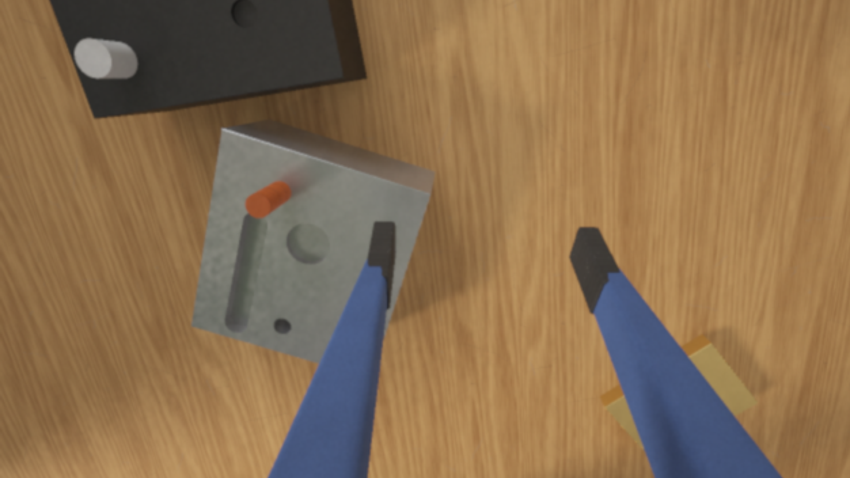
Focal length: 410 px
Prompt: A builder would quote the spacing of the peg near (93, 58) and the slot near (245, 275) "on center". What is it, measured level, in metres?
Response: 0.14 m.

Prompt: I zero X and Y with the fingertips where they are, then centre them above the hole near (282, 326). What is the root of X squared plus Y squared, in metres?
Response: 0.15 m.

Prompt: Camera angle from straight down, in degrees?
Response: 22°.

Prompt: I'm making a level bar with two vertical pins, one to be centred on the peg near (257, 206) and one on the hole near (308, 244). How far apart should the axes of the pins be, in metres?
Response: 0.04 m.

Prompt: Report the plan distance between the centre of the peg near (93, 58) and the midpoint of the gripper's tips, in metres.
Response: 0.21 m.

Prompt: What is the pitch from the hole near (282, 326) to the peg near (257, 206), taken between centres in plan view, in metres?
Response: 0.09 m.

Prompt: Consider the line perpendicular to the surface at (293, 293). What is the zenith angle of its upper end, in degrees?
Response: 0°.

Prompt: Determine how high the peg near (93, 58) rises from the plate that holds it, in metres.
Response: 0.02 m.

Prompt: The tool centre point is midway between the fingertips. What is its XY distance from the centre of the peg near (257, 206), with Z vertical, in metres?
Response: 0.12 m.

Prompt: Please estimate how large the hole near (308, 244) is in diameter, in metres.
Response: 0.03 m.

